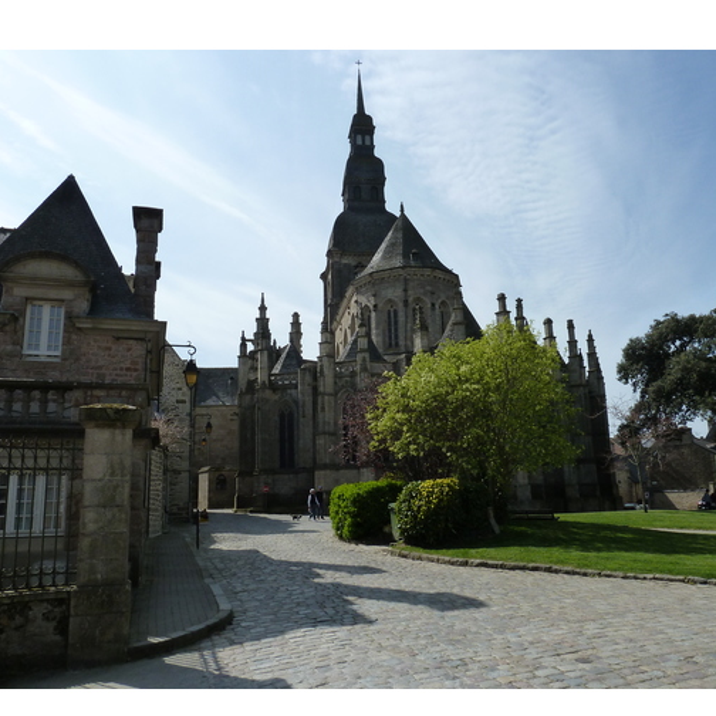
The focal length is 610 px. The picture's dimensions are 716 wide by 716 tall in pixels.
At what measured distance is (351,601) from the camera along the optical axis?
29.7 ft

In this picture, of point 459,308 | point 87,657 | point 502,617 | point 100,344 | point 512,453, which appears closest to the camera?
point 87,657

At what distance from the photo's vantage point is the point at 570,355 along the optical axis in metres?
41.2

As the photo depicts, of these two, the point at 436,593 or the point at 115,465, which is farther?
the point at 436,593

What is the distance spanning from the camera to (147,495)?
15.1 metres

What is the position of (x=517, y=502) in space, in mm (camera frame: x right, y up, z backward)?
(8378, -7563, -32122)

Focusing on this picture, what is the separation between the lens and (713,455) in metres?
58.2

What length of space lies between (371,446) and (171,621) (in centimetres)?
1467

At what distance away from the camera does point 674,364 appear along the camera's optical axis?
121 ft

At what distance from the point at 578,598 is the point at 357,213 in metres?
56.8

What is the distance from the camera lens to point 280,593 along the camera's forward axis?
9987 millimetres

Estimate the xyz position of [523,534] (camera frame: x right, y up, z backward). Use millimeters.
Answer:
(4839, -5173, -17898)

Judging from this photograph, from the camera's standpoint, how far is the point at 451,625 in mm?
7240

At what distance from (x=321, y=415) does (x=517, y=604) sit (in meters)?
30.8

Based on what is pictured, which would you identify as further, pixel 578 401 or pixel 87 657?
pixel 578 401

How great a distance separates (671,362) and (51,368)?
3578 cm

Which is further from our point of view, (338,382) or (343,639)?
(338,382)

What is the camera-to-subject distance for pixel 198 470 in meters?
44.8

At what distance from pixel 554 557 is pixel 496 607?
215 inches

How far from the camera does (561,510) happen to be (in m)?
36.6

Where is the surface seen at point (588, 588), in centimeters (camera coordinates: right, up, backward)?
(376, -377, -997)

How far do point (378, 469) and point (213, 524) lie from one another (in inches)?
321

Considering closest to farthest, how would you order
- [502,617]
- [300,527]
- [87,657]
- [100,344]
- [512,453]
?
[87,657]
[502,617]
[100,344]
[512,453]
[300,527]
